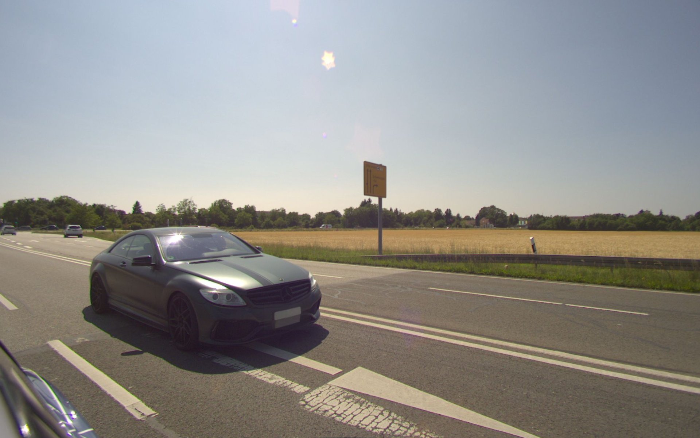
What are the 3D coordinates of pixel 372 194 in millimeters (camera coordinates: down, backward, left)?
(-1252, -19879, -1537)

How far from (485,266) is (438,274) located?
164 centimetres

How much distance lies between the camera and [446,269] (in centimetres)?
1289

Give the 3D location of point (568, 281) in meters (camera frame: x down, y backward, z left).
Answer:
(1.79, -10.46, -6.43)

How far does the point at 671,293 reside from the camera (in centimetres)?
842

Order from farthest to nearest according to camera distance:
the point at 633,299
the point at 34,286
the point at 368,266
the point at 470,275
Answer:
1. the point at 368,266
2. the point at 470,275
3. the point at 34,286
4. the point at 633,299

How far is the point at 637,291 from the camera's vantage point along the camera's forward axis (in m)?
8.71

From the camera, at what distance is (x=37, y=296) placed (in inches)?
310

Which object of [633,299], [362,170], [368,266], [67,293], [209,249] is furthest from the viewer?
[362,170]

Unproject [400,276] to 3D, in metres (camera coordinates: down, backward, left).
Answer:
(1.81, -11.64, -1.77)

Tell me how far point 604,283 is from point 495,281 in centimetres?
281

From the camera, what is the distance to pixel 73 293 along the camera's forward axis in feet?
26.7

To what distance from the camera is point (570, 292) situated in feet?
27.9

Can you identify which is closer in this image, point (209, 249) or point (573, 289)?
point (209, 249)

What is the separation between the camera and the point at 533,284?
9866mm

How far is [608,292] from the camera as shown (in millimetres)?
8439

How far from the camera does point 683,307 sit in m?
6.76

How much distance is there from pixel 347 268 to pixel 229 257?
8.71m

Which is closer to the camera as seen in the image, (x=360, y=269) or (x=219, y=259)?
(x=219, y=259)

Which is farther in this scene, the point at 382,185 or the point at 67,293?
the point at 382,185

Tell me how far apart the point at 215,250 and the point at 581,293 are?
314 inches

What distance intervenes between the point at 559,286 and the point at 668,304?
8.35ft

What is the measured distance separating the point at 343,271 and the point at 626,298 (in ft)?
26.3
